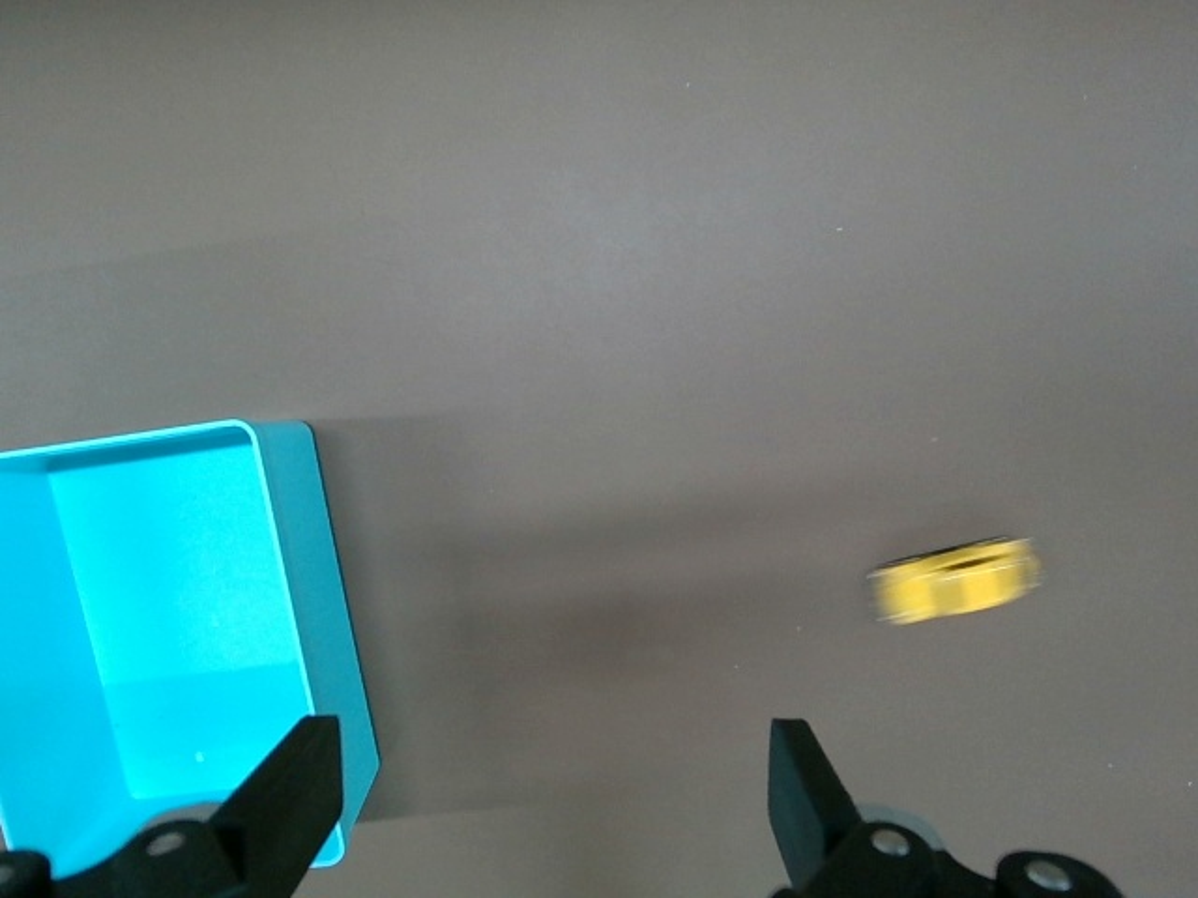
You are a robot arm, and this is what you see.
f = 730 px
Quick one: in the image, is the yellow beetle car at (983, 575) right of the turquoise bin at (176, 618) or left of it? Answer: right
Hey, can you tell me if the yellow beetle car at (983, 575) is narrower than 2.4 cm? Answer: no
